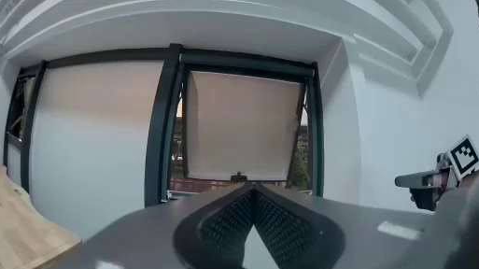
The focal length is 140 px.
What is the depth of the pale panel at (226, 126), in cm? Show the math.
Physical span ≈ 82.0 cm
Edge pixels: (185, 124), (296, 131)
Span in the image = √((296 − 185)² + (131 − 124)²) = 111 px
Depth = focal length × physical span / span in the image = 140 × 82.0 / 111 = 103.4 cm
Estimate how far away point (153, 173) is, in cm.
60.1
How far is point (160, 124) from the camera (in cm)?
65.6
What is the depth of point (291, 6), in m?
0.620
